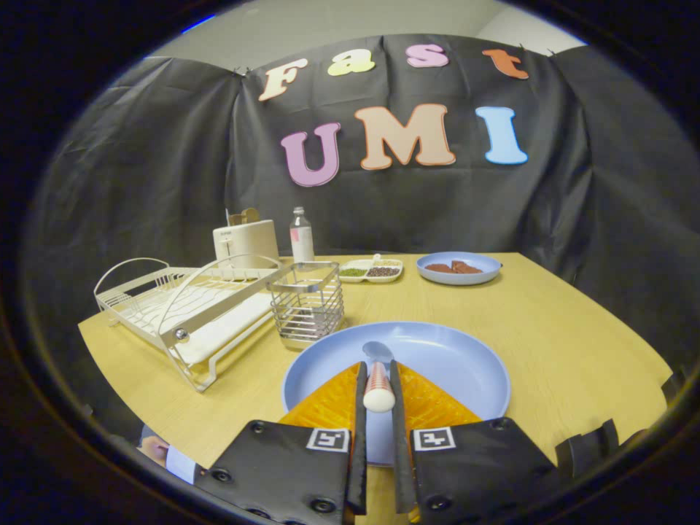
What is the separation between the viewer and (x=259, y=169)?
1.016 m

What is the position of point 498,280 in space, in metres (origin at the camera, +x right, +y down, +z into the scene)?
(0.332, 0.044, 0.463)

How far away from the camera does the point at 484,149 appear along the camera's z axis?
0.682 m

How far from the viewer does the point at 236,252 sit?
0.587 meters

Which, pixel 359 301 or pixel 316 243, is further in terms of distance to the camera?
pixel 316 243

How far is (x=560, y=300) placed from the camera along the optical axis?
1.040 feet

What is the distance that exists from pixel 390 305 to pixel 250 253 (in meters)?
0.415

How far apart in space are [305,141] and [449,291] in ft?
3.042

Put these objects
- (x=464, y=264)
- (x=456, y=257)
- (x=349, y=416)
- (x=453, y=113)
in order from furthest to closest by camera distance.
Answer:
(x=453, y=113), (x=456, y=257), (x=464, y=264), (x=349, y=416)

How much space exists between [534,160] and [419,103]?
508 millimetres

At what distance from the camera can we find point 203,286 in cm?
56.1

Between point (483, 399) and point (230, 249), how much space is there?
638 mm

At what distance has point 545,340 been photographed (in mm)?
222

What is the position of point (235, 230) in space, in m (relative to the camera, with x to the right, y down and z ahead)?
(-0.303, -0.099, 0.577)

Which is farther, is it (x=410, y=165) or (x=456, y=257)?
(x=410, y=165)

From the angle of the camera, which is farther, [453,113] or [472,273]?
[453,113]

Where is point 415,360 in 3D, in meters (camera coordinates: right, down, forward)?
(0.072, 0.127, 0.241)

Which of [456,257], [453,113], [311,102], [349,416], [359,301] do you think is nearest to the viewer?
[349,416]

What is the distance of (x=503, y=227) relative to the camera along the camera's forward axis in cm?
70.7

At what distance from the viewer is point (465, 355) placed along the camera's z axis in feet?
0.748

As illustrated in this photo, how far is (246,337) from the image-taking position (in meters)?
0.332

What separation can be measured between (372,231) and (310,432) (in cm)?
91.7

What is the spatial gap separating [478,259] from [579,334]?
14.91 inches
